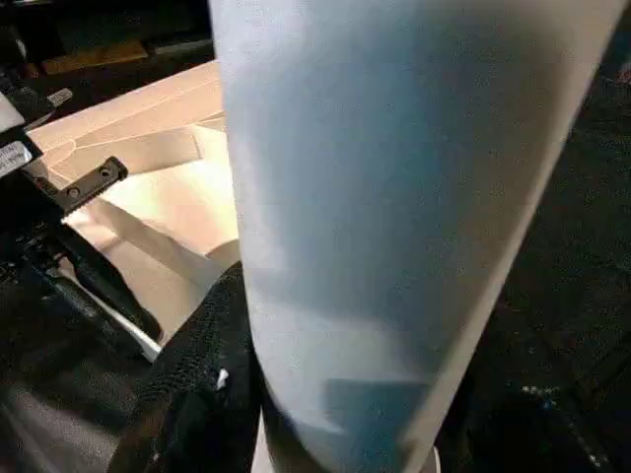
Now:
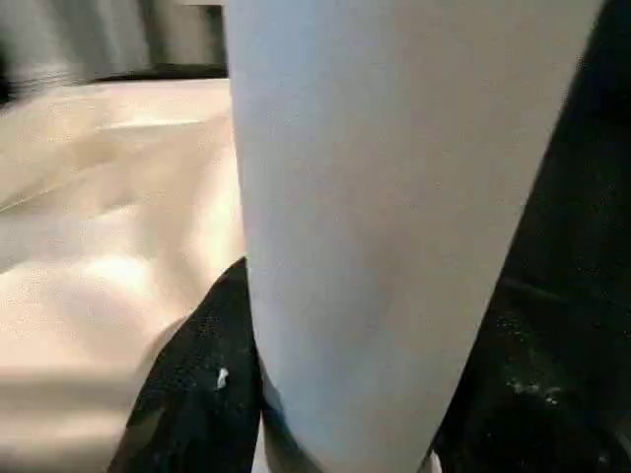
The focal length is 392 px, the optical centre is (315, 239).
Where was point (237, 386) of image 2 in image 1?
on the gripper
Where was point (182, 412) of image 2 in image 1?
on the gripper
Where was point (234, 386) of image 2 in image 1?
on the gripper
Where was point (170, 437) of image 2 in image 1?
on the gripper
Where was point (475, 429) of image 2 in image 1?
on the gripper
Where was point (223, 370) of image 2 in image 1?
on the gripper
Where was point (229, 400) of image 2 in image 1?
on the gripper
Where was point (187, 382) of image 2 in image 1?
on the gripper
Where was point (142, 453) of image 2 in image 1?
on the gripper
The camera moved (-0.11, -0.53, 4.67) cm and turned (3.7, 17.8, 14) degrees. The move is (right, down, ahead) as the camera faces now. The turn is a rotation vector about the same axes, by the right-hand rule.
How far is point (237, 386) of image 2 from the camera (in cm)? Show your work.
In image 1: it moves with the camera, so can't triangulate
Estimated depth ≈ 6.8 cm
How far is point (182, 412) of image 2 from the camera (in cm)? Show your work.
In image 1: it moves with the camera, so can't triangulate
Estimated depth ≈ 5.8 cm
